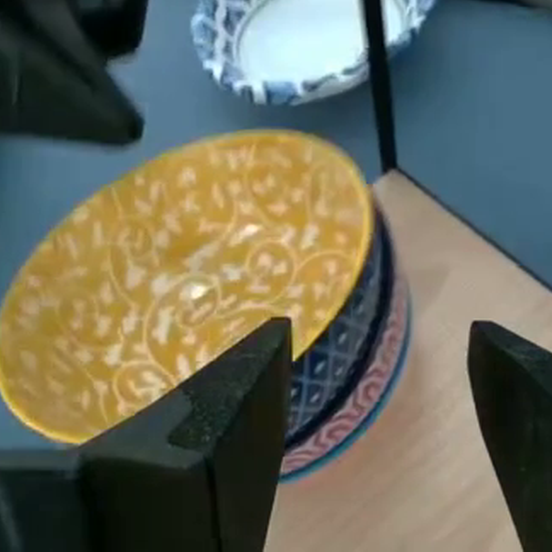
The left-right offset of the top bowl located at 278,17 with respect to the end effector is 5.4 cm left.
The approach-axis offset between the TCP and the top bowl located at 278,17 is 38.1 cm.
To be in line with the yellow bowl located at 217,244, the fingertips should slide 5.6 cm left.
On the wrist cam picture, the top bowl located at 278,17 is away from where the fingers aim, vertically, by 7.3 cm up.
